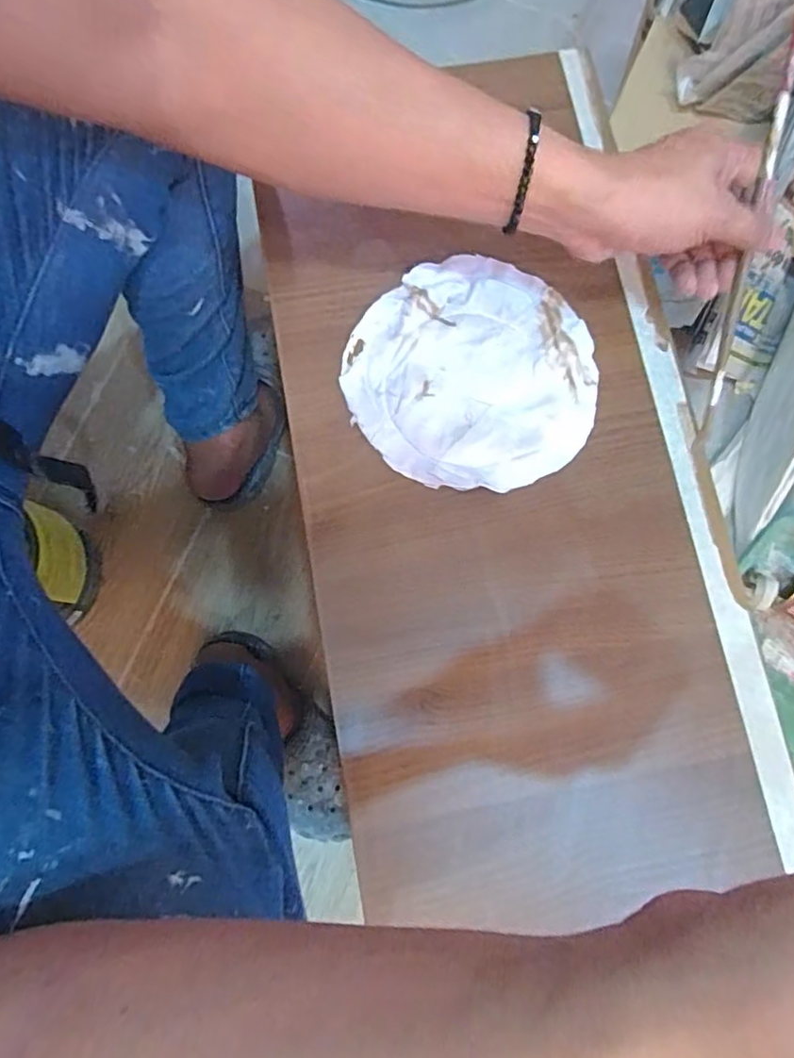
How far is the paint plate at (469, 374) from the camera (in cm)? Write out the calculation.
Edge pixels: (339, 374), (599, 374)
Real span ≈ 19.6 cm
Apparent span = 599 − 339 = 260 px
Focal length ≈ 600 px
Depth = focal length × real span ÷ apparent span = 600 × 19.6 ÷ 260 = 45.2 cm
